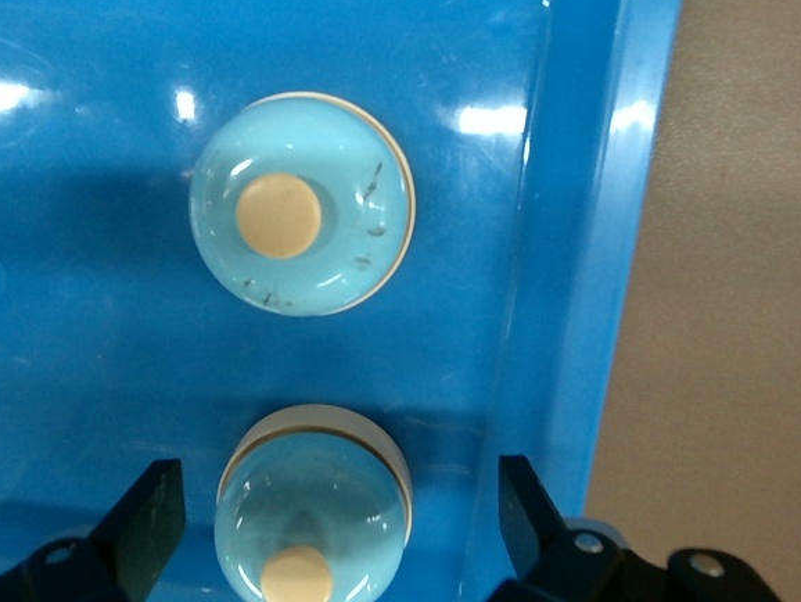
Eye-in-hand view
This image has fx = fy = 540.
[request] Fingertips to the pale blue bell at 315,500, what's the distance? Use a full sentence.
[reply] Right now, the pale blue bell at 315,500 is 15 mm from the gripper tips.
